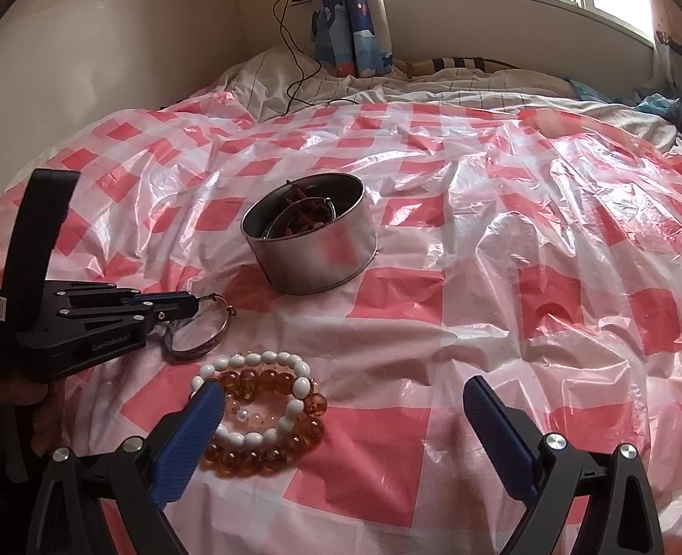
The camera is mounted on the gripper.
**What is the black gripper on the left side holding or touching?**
The black gripper on the left is at a thin metal ring-shaped band.

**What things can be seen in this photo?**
Beaded bracelets, a metal container, a ring-shaped band, a checked plastic sheet, black grippers, curtains and a cable.

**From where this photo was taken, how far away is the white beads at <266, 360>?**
6.1 inches

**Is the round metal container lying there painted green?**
No, the round metal container is a plain silver color.

